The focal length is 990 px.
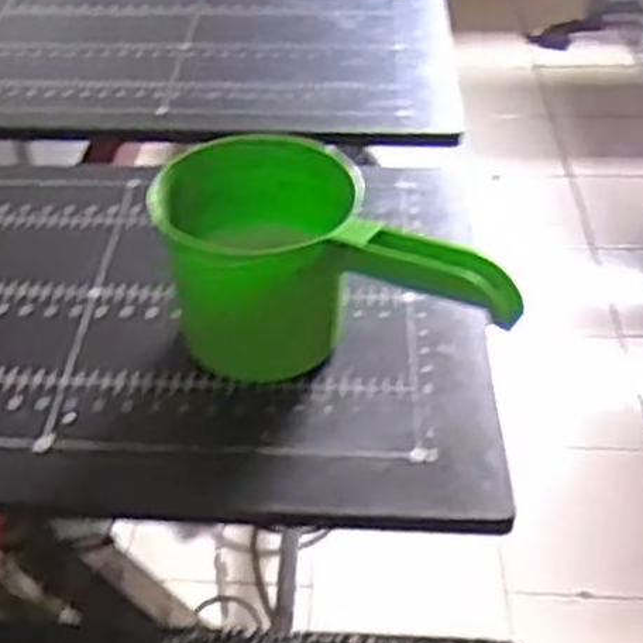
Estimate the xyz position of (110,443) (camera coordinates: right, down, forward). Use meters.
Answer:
(-0.142, 0.081, 0.667)

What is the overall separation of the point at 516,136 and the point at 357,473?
2.133m

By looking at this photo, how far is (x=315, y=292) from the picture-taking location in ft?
2.191

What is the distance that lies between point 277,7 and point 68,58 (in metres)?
0.278

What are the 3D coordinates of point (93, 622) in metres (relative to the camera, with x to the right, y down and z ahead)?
(-0.189, 0.248, 0.833)

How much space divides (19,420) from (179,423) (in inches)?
4.44

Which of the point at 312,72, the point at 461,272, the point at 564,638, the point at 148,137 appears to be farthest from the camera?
the point at 564,638

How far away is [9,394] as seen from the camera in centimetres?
70.4

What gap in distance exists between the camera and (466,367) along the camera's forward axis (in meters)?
0.701

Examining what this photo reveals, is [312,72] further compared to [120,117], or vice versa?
[312,72]

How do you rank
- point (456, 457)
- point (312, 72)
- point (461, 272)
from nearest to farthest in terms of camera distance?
point (461, 272) < point (456, 457) < point (312, 72)

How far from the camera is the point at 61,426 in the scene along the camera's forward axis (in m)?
0.680

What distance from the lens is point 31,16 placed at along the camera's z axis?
1.239 metres

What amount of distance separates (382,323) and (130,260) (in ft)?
0.798

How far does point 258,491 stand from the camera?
0.635 metres

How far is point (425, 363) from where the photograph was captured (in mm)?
731

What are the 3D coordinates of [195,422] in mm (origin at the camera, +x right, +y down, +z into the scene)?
(-87, 69, 685)

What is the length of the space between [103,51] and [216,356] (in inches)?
23.53

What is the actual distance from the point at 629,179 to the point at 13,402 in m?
2.293

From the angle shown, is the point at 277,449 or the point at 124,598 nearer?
the point at 277,449

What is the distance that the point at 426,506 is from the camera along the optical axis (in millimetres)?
632

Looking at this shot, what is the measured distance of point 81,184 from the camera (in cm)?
92.3

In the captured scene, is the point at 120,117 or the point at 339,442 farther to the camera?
the point at 120,117
